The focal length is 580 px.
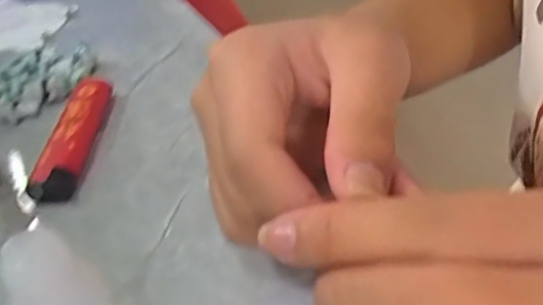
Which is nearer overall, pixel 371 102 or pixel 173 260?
pixel 371 102

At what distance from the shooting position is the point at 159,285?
0.20m

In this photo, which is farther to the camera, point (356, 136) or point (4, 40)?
point (4, 40)

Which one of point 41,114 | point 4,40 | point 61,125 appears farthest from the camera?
point 4,40

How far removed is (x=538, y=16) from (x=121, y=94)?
0.20 meters

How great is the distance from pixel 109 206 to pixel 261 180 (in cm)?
9.3

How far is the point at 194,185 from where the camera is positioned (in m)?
0.23

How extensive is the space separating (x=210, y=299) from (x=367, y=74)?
0.291ft

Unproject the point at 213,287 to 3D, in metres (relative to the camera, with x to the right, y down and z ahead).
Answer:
(-0.019, 0.045, 0.195)

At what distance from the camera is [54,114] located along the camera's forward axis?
29.1 centimetres

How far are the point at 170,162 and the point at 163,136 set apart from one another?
0.065 ft

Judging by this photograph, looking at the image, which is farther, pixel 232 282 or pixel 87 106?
pixel 87 106

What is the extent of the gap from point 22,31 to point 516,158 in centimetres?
28.7

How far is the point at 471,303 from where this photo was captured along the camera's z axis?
0.367 feet

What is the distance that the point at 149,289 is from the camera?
196 millimetres

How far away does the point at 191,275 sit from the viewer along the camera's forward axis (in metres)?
0.20

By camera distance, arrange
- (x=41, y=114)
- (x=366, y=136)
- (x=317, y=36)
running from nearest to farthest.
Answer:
(x=366, y=136)
(x=317, y=36)
(x=41, y=114)

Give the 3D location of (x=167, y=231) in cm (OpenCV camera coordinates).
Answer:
(-3.9, 3.0, 21.7)

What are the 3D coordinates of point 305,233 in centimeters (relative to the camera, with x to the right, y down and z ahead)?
(0.9, 2.0, 14.5)

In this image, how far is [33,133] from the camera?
0.28m

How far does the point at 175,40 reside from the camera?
1.095 ft

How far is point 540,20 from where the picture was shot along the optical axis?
0.24m
